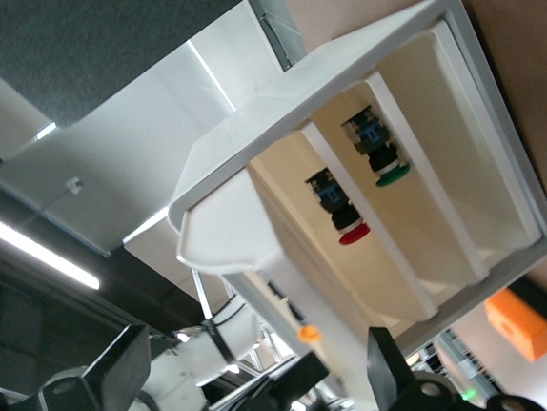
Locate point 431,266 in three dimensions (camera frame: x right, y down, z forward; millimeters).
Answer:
(189, 73, 437)

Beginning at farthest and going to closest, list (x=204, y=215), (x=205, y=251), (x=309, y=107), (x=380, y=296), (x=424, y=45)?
(x=380, y=296) > (x=424, y=45) > (x=309, y=107) > (x=204, y=215) > (x=205, y=251)

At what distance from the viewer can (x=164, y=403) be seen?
450 mm

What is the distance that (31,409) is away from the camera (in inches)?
4.03

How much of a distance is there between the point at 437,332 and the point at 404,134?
8.44 inches

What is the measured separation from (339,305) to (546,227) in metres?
0.289

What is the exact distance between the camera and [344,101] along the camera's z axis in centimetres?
36.9

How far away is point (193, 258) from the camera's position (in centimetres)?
19.9

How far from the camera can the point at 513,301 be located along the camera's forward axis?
493mm

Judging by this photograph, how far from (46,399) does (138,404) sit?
1.272ft

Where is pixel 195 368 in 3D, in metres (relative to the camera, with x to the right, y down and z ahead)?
(-0.110, 0.232, 0.526)

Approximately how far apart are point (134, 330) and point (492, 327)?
0.878 m

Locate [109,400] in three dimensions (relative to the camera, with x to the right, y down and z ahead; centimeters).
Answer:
(-5.2, 6.2, 11.7)

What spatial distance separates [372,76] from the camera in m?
0.298

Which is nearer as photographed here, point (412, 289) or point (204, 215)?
point (204, 215)

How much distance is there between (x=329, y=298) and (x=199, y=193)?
0.498 feet

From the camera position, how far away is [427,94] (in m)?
0.368

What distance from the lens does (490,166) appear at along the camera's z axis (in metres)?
0.359

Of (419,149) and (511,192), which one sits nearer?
(419,149)

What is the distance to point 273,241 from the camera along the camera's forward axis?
158mm

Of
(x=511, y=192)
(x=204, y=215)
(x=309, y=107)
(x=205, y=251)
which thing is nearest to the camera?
(x=205, y=251)

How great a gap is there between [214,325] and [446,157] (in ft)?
1.329

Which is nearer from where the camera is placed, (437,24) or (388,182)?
(437,24)
